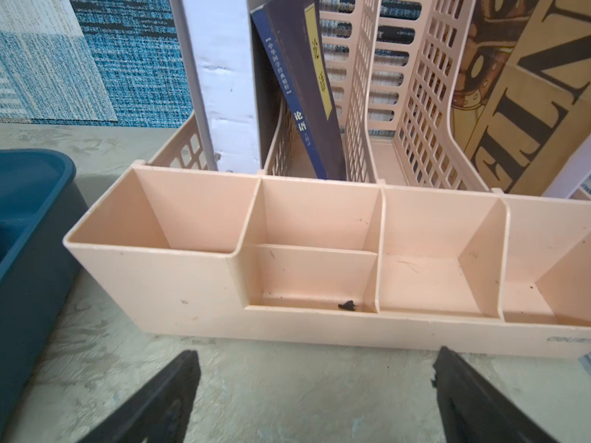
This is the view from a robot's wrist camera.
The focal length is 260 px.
(1) To get the tool pointing straight at the blue bin located at <19, 194>, which way do I go and by how much?
Solution: left by 0.273 meters; up by 0.008 meters
(2) 0.071 meters forward along the gripper axis — would that still leave it short of the blue bin located at <19, 194>? True or false?
Solution: true
